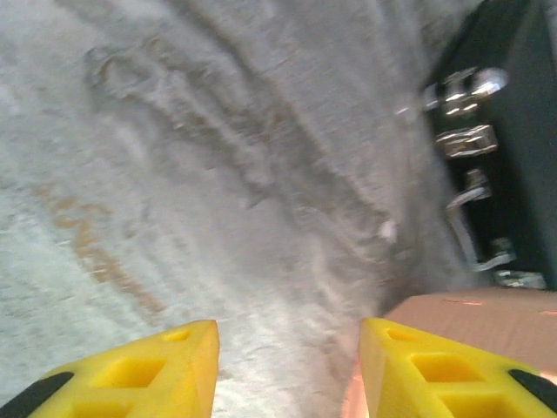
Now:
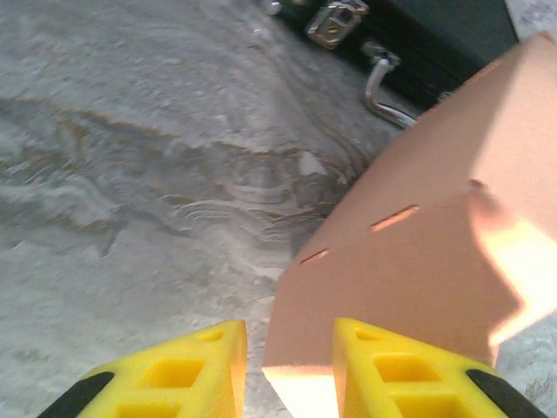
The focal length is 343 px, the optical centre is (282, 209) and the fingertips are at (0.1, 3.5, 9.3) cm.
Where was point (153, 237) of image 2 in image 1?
[279, 216]
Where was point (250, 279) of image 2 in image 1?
[313, 285]
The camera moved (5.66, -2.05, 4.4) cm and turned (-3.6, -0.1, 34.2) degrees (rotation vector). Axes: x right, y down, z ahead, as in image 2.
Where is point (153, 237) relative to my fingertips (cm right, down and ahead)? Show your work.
Match in image 1: (279, 216)
Lens distortion: small
With the camera's turn undone = (279, 216) rotated by (3.6, 0.1, -34.2) degrees = (278, 196)
Disparity in x = 278 - 153 = 125 px
Pixels from centre = 278 - 282 = -4 px
Depth = (focal length · move right - pixels from centre · move ahead) / disparity = (343 · 5.66 - (-4) · 4.4) / 125 = (1941.38 - (-17.6)) / 125 = 1958.98 / 125 = 15.7 cm
Right of the camera = (x - centre x) · depth / focal length = (153 - 282) · 15.7 / 343 = -5.9 cm
Down from the camera = (y - centre y) · depth / focal length = (237 - 209) · 15.7 / 343 = 1.3 cm
From the fingertips = (right, down, depth) - fingertips = (-5.9, 1.3, 15.7) - (0.1, 3.5, 9.3) = (-6.0, -2.2, 6.4) cm
Between the fingers? no
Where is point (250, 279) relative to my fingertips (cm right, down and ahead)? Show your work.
Match in image 1: (313, 285)
Lens distortion: small
With the camera's turn undone = (313, 285) rotated by (3.6, 0.1, -34.2) degrees = (344, 234)
Disparity in x = 344 - 250 = 94 px
Pixels from centre = 344 - 282 = 62 px
Depth = (focal length · move right - pixels from centre · move ahead) / disparity = (343 · 5.66 - 62 · 4.4) / 94 = (1941.38 - 272.8) / 94 = 1668.58 / 94 = 17.8 cm
Right of the camera = (x - centre x) · depth / focal length = (250 - 282) · 17.8 / 343 = -1.7 cm
Down from the camera = (y - centre y) · depth / focal length = (279 - 209) · 17.8 / 343 = 3.6 cm
From the fingertips = (right, down, depth) - fingertips = (-1.7, 3.6, 17.8) - (0.1, 3.5, 9.3) = (-1.8, 0.1, 8.5) cm
Between the fingers? no
